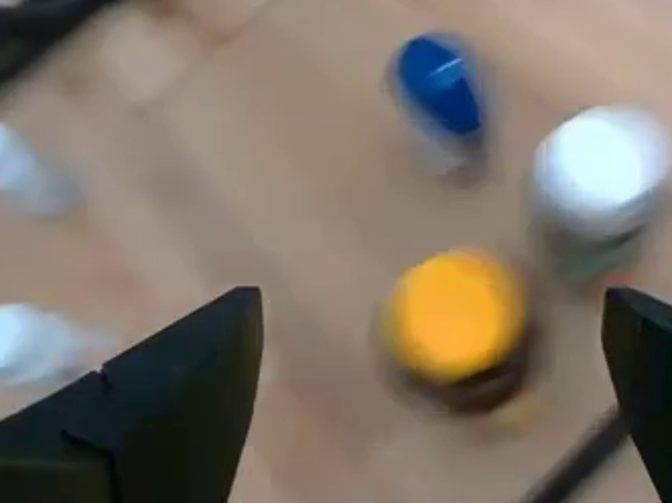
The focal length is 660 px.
Question: Sweeping a ruler's edge top-to-bottom across the picture, which object does it meet first, the round yellow cap at [457, 305] or the white cap at [601, 165]?
Answer: The white cap

Question: In a mirror-image copy of the picture, is the round yellow cap at [457, 305] farther left than the white cap at [601, 165]?
Answer: No

Question: To slide the round yellow cap at [457, 305] toward the white cap at [601, 165], which way do I push it, right or left, from the camera's view?
Answer: Right

